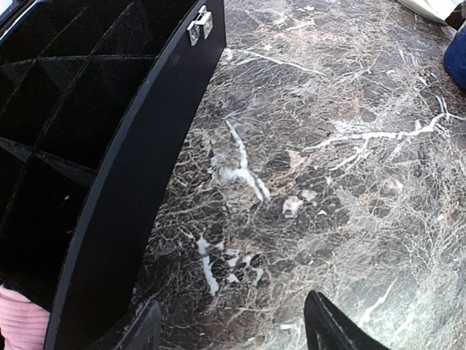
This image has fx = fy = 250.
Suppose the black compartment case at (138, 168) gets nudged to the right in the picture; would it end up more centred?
Yes
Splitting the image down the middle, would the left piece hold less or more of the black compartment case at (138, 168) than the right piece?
More
